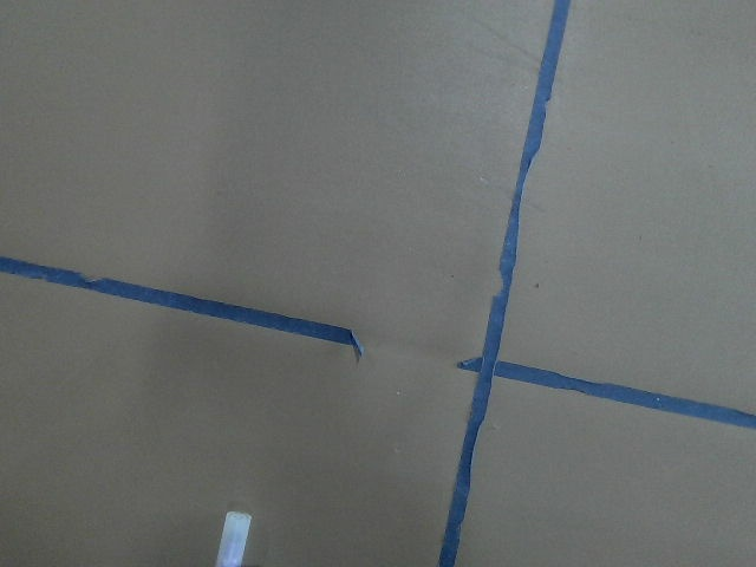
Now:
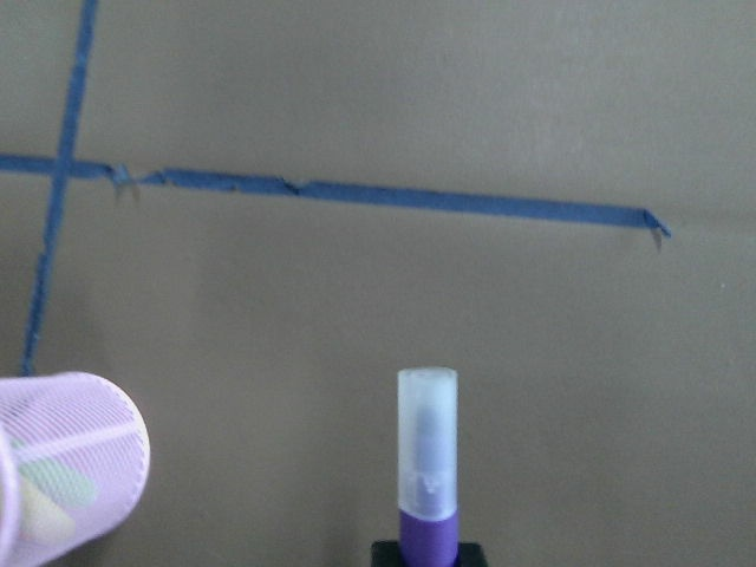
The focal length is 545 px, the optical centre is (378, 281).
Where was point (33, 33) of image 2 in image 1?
out of view
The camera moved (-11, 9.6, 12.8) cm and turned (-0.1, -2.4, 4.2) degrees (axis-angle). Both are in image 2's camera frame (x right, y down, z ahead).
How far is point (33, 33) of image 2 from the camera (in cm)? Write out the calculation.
Match in image 1: out of view, so can't triangulate
Depth: about 25.3 cm
